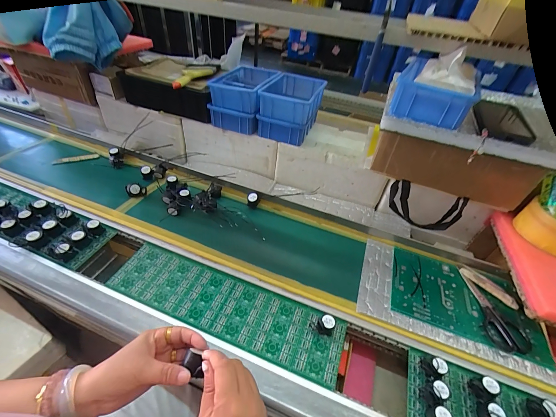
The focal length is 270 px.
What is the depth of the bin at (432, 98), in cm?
50.8
